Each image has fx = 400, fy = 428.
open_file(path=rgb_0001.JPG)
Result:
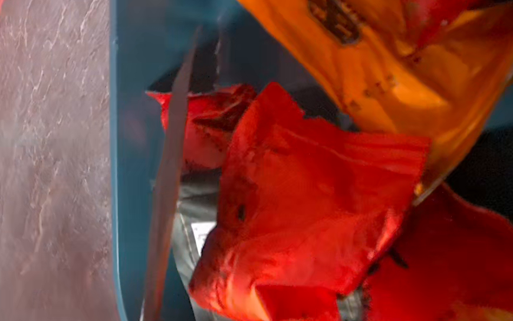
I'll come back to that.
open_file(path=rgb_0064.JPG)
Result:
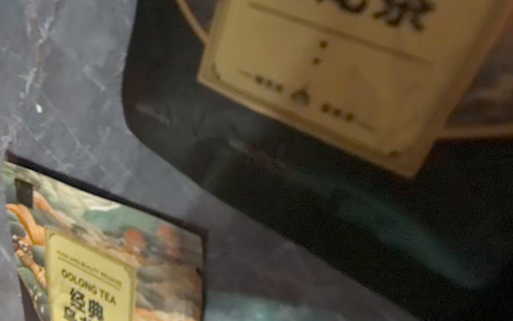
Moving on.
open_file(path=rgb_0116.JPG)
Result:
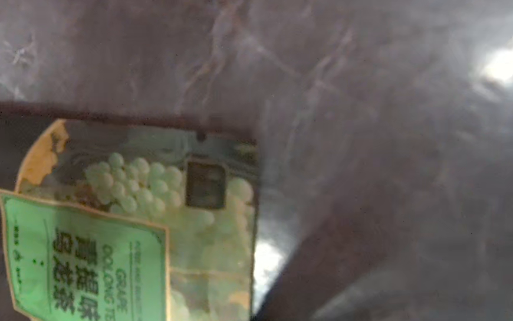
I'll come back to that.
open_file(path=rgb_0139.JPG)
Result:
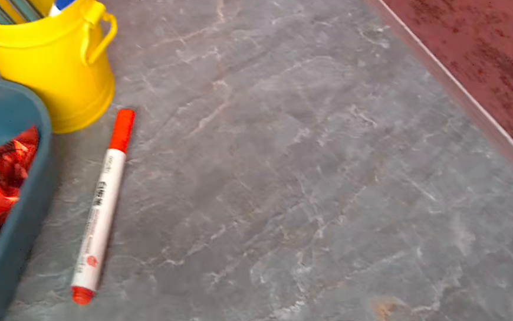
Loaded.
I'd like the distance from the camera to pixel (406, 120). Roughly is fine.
I'd say 37 cm.
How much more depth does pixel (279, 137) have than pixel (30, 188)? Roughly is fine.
About 13 cm further away.
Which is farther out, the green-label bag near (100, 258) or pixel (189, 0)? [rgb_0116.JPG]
It would be the green-label bag near (100, 258).
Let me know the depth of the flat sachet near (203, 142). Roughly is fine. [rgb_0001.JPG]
It's 16 cm away.
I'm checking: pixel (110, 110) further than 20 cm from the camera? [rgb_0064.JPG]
no
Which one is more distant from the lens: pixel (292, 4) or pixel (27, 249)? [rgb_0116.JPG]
It would be pixel (27, 249).
